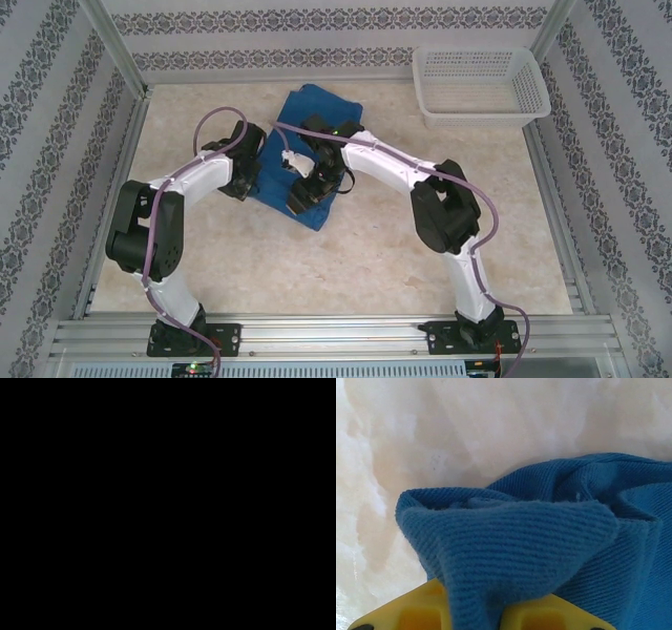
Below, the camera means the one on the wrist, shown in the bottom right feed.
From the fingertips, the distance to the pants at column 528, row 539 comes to 39 mm.
